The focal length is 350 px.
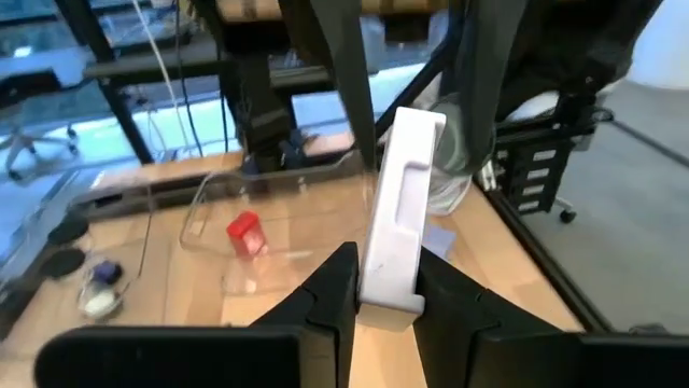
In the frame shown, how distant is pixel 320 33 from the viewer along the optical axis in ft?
0.479

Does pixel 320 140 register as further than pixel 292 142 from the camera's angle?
Yes

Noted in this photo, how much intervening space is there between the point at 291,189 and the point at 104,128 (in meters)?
3.174

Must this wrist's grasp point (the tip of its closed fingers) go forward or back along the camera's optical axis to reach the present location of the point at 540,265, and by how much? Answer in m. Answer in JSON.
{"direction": "forward", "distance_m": 0.356}

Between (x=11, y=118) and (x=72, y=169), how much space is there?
83.3 centimetres

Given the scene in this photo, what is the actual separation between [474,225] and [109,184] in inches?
27.49

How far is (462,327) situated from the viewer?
0.062 m

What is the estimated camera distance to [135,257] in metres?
0.556

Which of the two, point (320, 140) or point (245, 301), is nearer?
point (245, 301)

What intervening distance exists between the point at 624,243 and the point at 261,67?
1700 mm

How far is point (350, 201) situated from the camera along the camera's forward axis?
0.612 metres

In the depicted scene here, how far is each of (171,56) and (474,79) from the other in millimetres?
1008

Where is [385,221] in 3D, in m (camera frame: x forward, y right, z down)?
(0.093, 0.010, 0.006)

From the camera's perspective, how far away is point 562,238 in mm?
1540

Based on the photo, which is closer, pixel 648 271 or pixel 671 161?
pixel 648 271

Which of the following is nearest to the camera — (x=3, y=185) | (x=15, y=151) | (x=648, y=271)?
(x=648, y=271)

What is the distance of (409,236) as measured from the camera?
0.091 m

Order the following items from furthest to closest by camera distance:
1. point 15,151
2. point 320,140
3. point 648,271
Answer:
point 15,151 > point 648,271 > point 320,140

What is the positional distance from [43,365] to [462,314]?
60mm

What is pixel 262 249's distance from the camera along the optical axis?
539 mm

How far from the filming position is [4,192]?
2.377m

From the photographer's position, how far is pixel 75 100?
284.3cm

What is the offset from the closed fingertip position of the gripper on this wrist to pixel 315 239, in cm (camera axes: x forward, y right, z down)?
(43.6, -6.0, 4.7)

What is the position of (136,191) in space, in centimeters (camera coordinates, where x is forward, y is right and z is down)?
(66.7, -40.7, -1.2)

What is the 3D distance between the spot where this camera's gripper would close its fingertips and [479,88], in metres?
0.067

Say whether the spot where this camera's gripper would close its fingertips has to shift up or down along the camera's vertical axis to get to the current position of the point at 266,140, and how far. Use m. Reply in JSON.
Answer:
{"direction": "up", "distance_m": 0.116}

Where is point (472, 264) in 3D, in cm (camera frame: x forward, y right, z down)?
(47.9, 17.1, 9.2)
